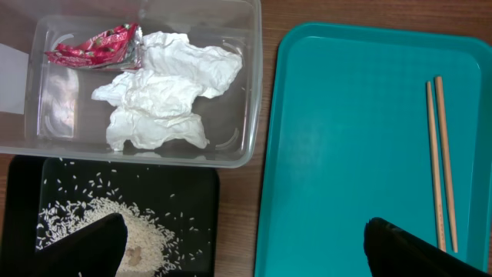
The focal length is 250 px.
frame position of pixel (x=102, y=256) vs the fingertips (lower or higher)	Lower.
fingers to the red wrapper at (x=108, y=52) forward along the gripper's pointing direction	0.263 m.
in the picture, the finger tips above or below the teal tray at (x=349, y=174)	Below.
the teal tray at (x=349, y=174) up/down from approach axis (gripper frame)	Down by 0.125 m.
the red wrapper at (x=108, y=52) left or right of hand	Left.
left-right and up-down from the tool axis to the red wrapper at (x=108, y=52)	Left by 0.177 m, then up by 0.032 m.
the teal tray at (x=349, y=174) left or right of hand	Right.
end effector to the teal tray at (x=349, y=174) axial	0.221 m.
